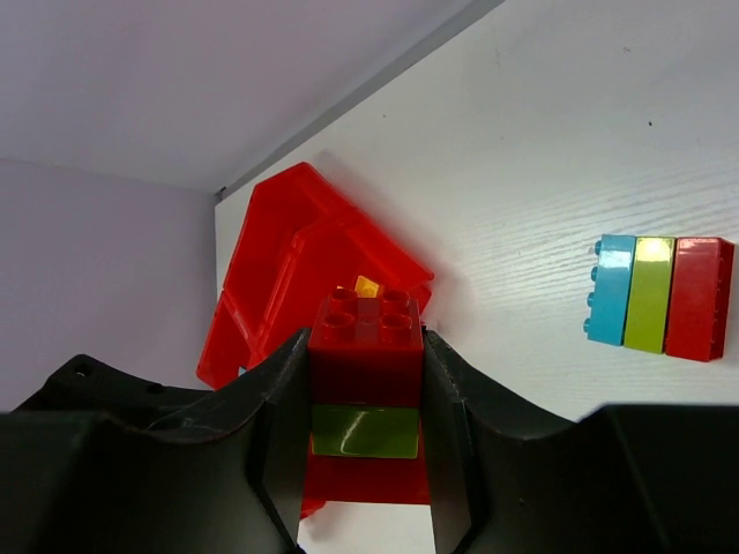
Give me the range from the camera to the surface at x=184, y=255. Round it. 79 centimeters
What's the difference between how far the surface at x=118, y=110 is and how far the surface at x=632, y=279 is from the camera? Round it. 29 centimeters
The surface at x=419, y=424 and the surface at x=336, y=17: which is further from the camera? the surface at x=336, y=17
Which is further off, the surface at x=142, y=152 or the surface at x=148, y=188? the surface at x=148, y=188
Straight-line distance, the surface at x=336, y=17 to the surface at x=142, y=152? Round it. 39 centimeters
Estimate the true distance between the surface at x=419, y=424 and the surface at x=632, y=279. Round it. 18 centimeters
